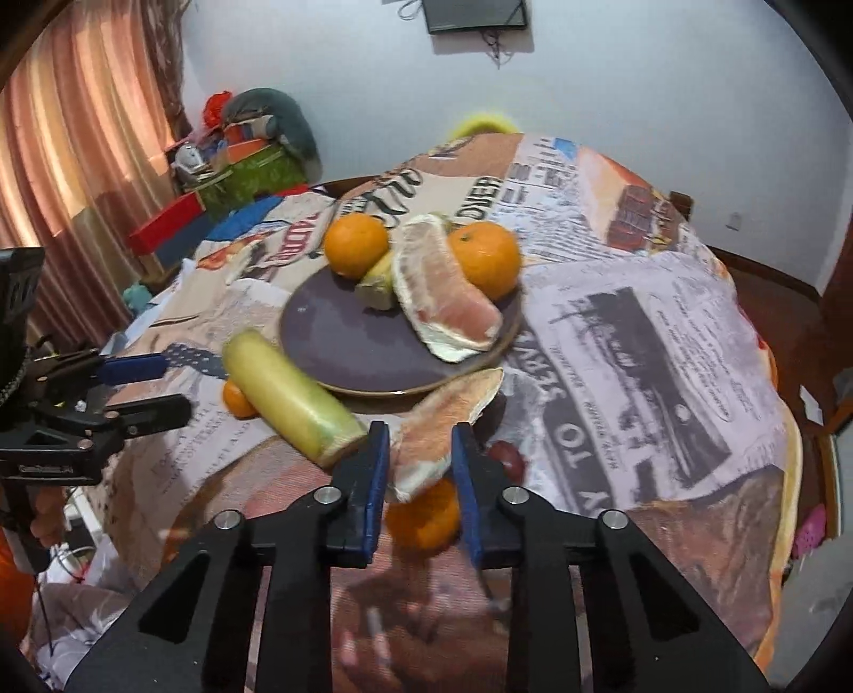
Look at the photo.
To get the peeled pomelo segment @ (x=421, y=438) sharp after focusing on the peeled pomelo wedge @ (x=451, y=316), would the focus have to move farther out?
A: yes B: no
B: no
Suppose the peeled pomelo segment gets towed away from the yellow-green fruit @ (x=291, y=403). Which side of the peeled pomelo segment is at the back, right or left?
A: left B: right
A: left
Suppose a leash fixed at the camera lets a toy go as far as the peeled pomelo wedge at most. Could the toy get to the peeled pomelo segment?
A: yes B: no
A: yes
From the camera's view, which side of the yellow-green fruit @ (x=291, y=403) should I push, left or right, to slide it toward the peeled pomelo wedge?
A: left B: right
A: left
